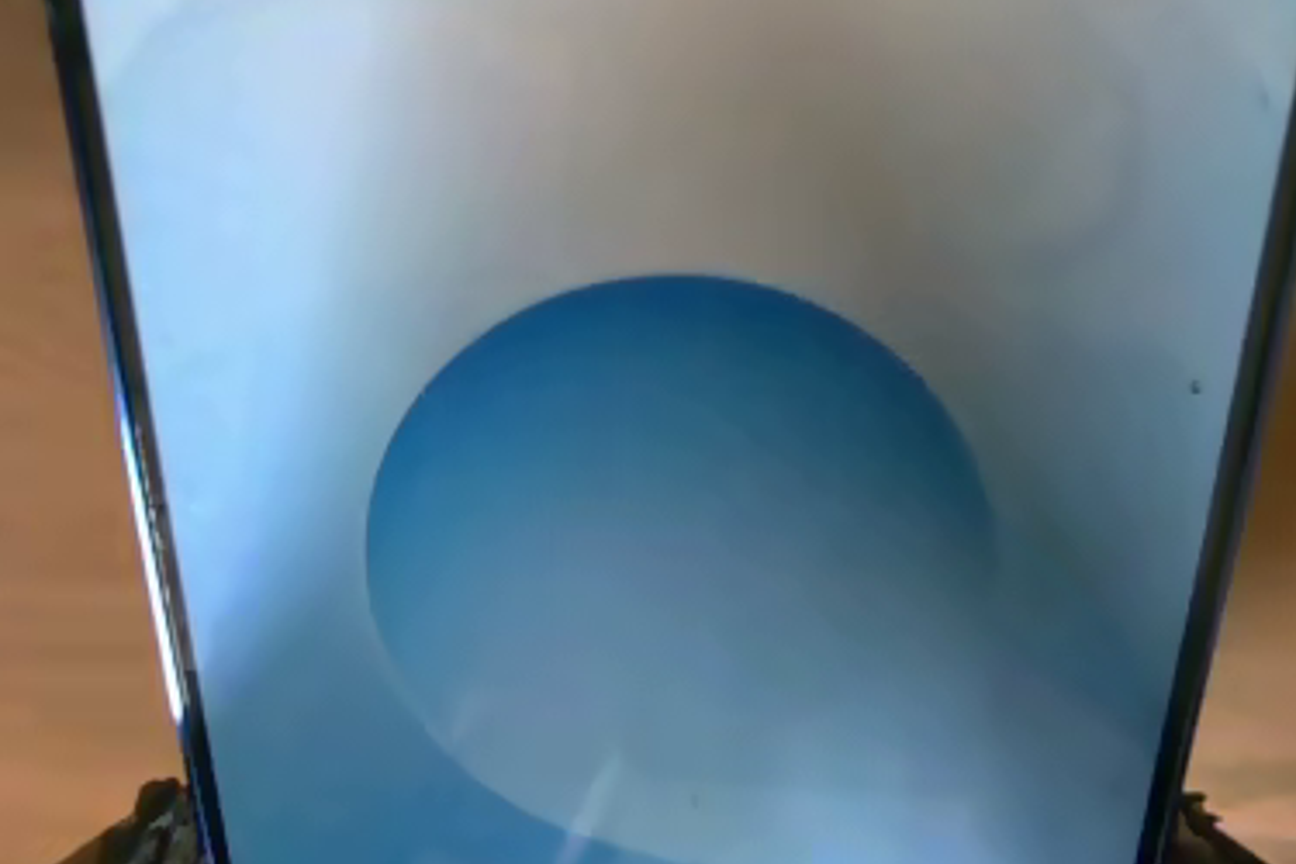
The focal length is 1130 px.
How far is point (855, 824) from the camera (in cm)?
8.4
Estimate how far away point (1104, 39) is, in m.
0.063
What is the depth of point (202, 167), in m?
0.068
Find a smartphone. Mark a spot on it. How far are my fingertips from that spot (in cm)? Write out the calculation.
Where the fingertips would meet: at (692, 862), depth ~ 9.5 cm
Smartphone: at (696, 188), depth ~ 6.7 cm
Ahead = object depth - fingertip depth = 6.7 - 9.5 = -2.8 cm
Right of the fingertips ~ 0.1 cm
Down from the fingertips ~ -5.0 cm
Total distance = sqrt(ahead**2 + right**2 + down**2) = sqrt((-2.8)**2 + 0.1**2 + (-5.0)**2) = 5.7 cm
